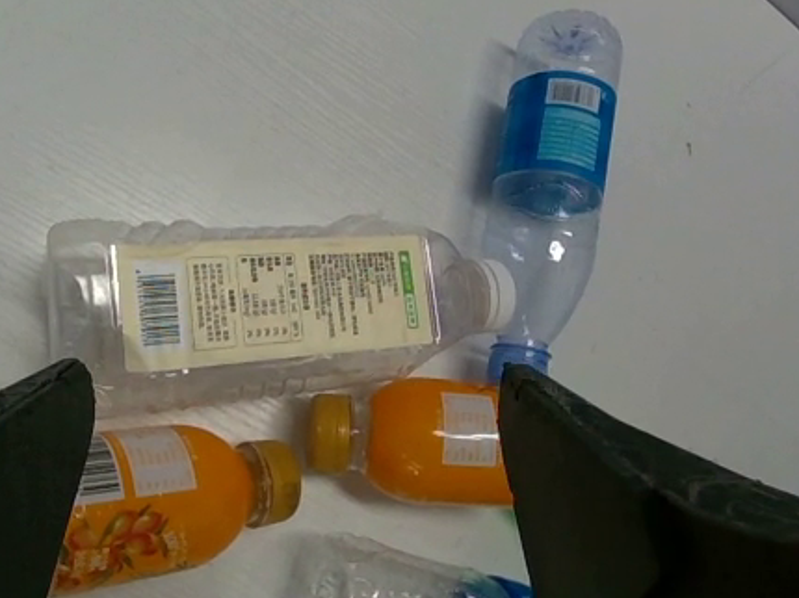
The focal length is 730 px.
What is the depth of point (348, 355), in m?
0.32
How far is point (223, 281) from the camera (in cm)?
29.7
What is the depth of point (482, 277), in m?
0.38
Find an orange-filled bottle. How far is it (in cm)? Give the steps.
Pixel: (170, 494)
Edge pixels: (154, 427), (184, 567)
Span in pixels = √((184 − 154)² + (567 − 427)²) = 143 px
Real span ≈ 5.9 cm
Depth = focal length × real span / span in pixels = 730 × 5.9 / 143 = 30.1 cm
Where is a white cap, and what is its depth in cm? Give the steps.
Pixel: (504, 298)
Edge pixels: (493, 260), (501, 329)
Span in pixels = √((501 − 493)² + (329 − 260)²) = 69 px
Real span ≈ 3.6 cm
Depth = focal length × real span / span in pixels = 730 × 3.6 / 69 = 38.1 cm
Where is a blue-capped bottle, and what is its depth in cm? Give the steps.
Pixel: (558, 136)
Edge pixels: (493, 189), (600, 205)
Span in pixels = √((600 − 493)² + (205 − 189)²) = 108 px
Real span ≈ 5.9 cm
Depth = focal length × real span / span in pixels = 730 × 5.9 / 108 = 39.9 cm
